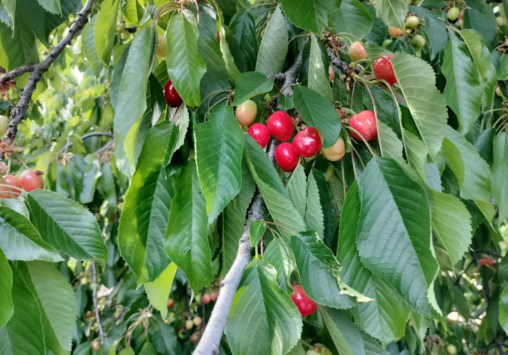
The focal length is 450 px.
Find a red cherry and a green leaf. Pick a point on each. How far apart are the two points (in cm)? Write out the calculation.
Red cherry: at (364, 124), depth ≈ 34.9 cm
Green leaf: at (367, 283), depth ≈ 31.9 cm
Difference across the image ≈ 11.6 cm
Depth difference = 34.9 − 31.9 = 3.0 cm
Distance = √(difference across the image² + depth difference²) = √(11.6² + 3.0²) = 12.0 cm
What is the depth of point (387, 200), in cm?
30.8
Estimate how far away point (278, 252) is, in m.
0.310
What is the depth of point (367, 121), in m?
0.348
